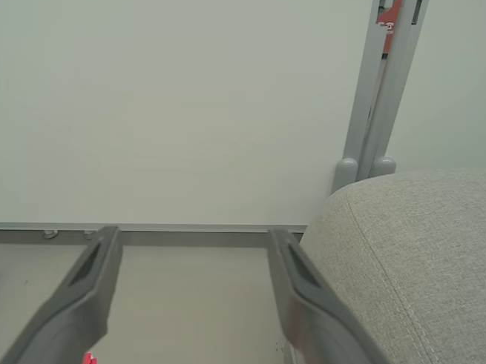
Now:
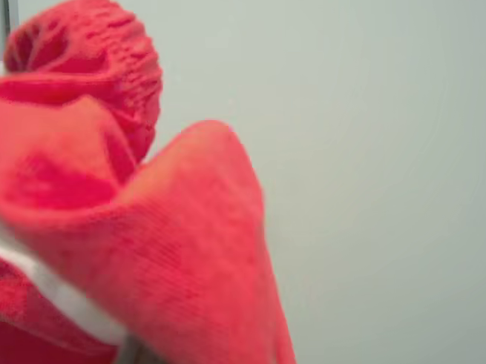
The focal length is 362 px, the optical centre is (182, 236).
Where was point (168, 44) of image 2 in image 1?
out of view
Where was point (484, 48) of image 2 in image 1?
out of view
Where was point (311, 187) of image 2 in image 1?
[144, 17]
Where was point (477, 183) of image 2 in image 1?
out of view
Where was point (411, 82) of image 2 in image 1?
out of view
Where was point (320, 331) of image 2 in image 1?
[190, 160]
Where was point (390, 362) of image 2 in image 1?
[251, 168]
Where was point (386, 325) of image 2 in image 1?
[239, 135]
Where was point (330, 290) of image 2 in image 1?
[188, 118]
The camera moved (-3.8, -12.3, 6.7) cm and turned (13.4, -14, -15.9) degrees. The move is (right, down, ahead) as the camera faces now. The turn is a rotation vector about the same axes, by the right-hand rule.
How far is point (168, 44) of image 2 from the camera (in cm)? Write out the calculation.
In image 1: out of view, so can't triangulate
Depth ≈ 60.0 cm
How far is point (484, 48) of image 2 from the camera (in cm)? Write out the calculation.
In image 1: out of view, so can't triangulate
Depth ≈ 44.0 cm
